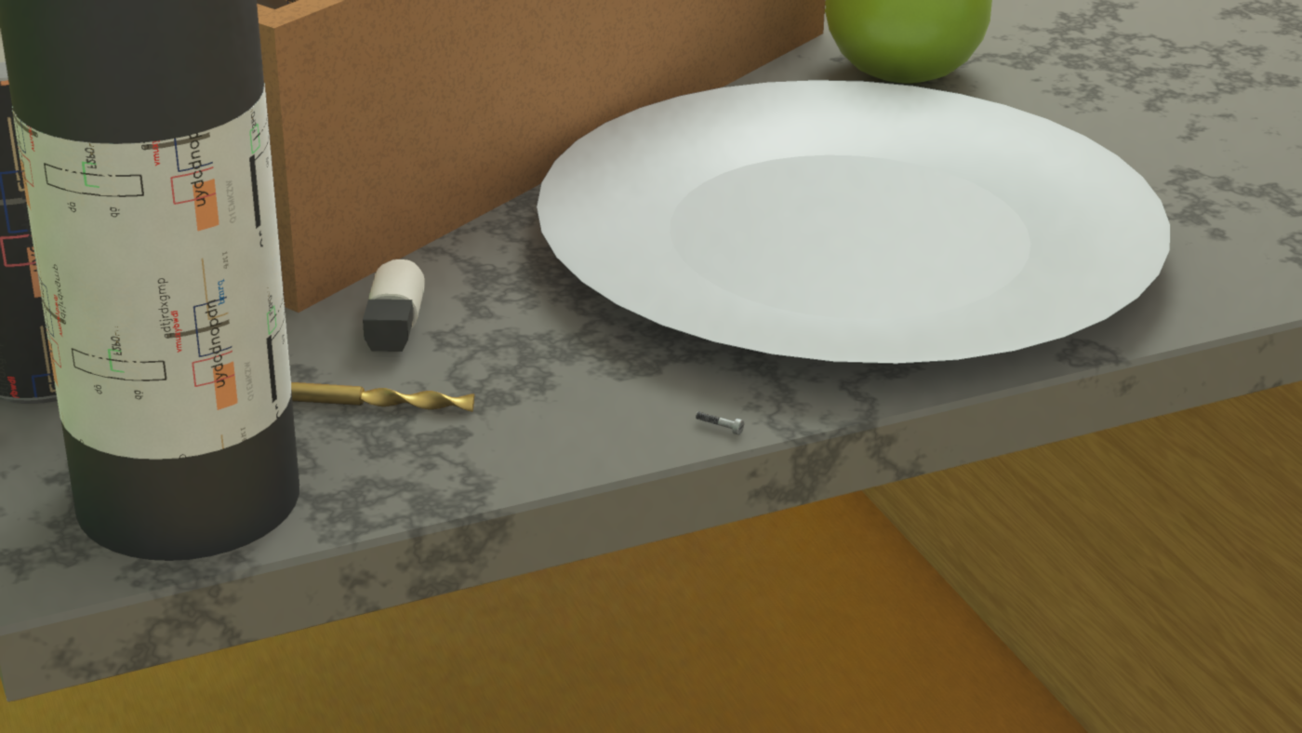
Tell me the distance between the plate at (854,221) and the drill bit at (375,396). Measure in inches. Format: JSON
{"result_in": 9.4}
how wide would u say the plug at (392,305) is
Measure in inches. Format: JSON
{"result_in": 0.8}
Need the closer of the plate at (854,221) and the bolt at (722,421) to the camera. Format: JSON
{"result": "bolt"}
